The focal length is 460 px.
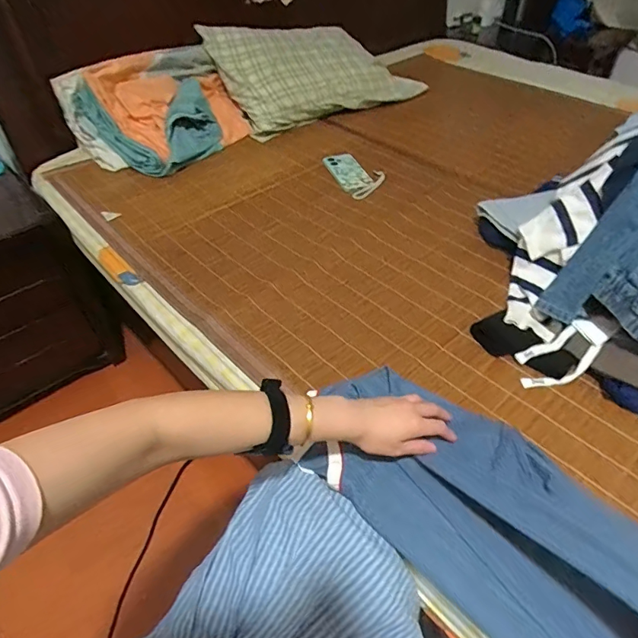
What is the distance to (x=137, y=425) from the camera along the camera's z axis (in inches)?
14.87

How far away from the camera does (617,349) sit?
64.6 centimetres

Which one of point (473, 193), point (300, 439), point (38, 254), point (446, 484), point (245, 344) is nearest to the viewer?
point (300, 439)

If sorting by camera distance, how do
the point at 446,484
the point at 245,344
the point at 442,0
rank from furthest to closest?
1. the point at 442,0
2. the point at 245,344
3. the point at 446,484

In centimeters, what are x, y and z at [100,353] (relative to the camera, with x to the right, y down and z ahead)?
(-55.6, 8.8, 116.8)

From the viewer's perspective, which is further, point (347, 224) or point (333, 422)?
point (347, 224)

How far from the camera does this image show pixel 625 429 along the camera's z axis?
0.612 m

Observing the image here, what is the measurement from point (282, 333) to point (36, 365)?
704 mm

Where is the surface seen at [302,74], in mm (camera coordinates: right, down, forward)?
(-45, -673, 1269)

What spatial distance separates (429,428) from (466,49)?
5.823 ft

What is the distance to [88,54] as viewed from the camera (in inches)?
39.41

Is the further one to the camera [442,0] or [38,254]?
[442,0]

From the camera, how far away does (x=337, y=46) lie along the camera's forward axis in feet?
4.340

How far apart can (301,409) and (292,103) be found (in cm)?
102.8

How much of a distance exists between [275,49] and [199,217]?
0.606m

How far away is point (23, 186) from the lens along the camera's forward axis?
1041 mm

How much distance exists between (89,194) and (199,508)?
745 mm

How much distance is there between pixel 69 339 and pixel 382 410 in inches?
34.29

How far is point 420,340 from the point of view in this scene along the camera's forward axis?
2.395 feet

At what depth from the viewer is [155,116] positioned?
3.758 feet

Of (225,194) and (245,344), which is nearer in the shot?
(245,344)

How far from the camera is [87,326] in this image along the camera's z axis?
1.097 metres

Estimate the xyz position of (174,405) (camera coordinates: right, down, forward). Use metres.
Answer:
(-0.128, 0.077, 0.409)
